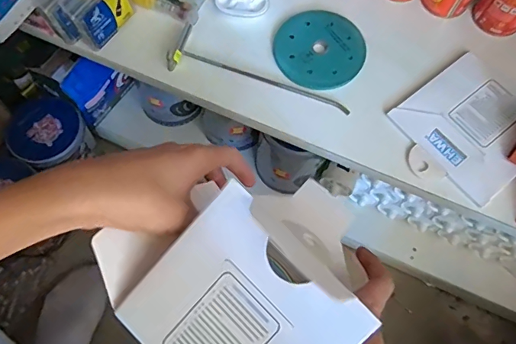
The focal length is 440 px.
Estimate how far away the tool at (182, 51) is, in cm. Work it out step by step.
Opposite edges: (183, 27), (348, 115)
Physical size parallel to the image plane ≈ 20.5 cm
Apparent size = sqrt((348 - 183)^2 + (115 - 27)^2) = 187 px
Distance from the camera = focal length * physical size / apparent size = 440 * 20.5 / 187 = 48.2 cm
